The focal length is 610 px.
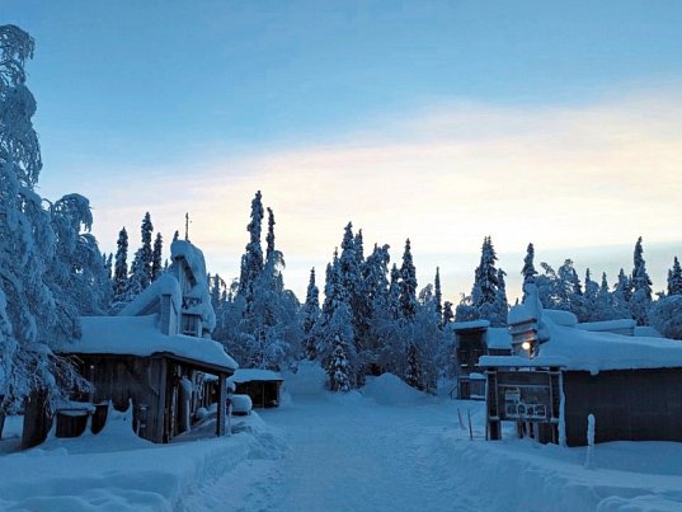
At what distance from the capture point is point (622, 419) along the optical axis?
21.1m

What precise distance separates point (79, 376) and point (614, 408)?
1752 centimetres

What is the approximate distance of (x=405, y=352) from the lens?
205 ft

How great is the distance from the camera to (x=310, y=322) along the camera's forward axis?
68.9 meters

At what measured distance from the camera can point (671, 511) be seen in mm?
8149

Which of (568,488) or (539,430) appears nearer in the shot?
(568,488)

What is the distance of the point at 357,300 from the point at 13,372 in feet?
172

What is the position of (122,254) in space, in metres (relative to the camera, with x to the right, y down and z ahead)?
(-26.61, -0.15, 72.95)

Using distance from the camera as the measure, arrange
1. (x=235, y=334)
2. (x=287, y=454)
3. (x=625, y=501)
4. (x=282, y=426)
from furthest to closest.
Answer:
(x=235, y=334) → (x=282, y=426) → (x=287, y=454) → (x=625, y=501)

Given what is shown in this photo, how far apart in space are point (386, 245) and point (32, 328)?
59903 millimetres

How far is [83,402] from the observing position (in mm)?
18961

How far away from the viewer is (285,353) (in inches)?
2196

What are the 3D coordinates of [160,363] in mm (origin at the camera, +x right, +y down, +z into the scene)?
(-5861, 3509, 19441)

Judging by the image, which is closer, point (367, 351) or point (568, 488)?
point (568, 488)

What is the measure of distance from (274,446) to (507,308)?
5176 centimetres

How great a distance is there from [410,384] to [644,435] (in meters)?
40.8

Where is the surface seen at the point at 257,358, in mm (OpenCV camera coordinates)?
(-7586, 9292, 54579)

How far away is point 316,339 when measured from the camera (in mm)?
60972

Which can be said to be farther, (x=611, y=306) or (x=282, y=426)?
(x=611, y=306)

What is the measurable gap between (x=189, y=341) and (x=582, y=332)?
1428 centimetres

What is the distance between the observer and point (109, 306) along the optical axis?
53.5m

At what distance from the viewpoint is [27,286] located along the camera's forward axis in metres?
16.4

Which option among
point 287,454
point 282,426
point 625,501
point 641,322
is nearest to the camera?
point 625,501
